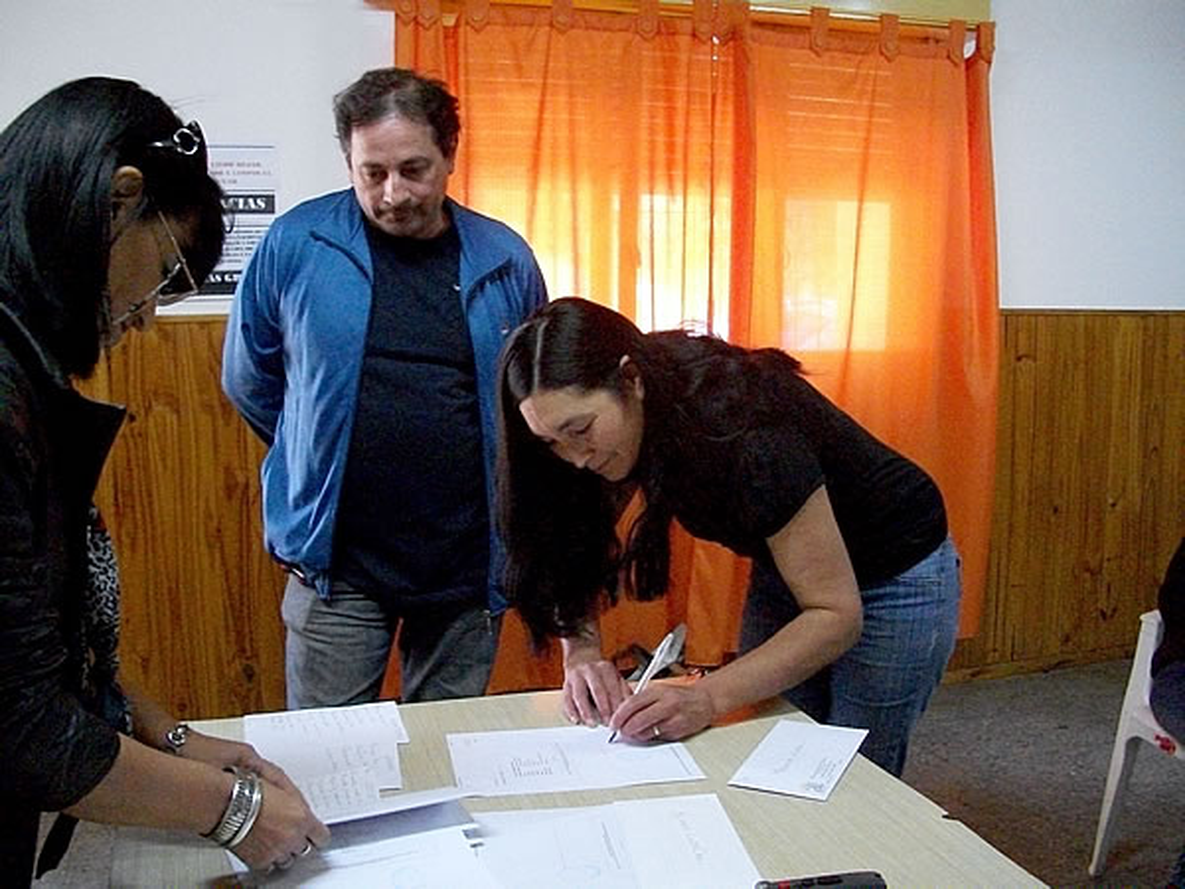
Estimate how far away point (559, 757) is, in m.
1.297
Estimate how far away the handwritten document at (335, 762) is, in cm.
131.7
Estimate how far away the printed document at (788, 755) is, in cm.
129.4
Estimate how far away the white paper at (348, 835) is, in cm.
110.3
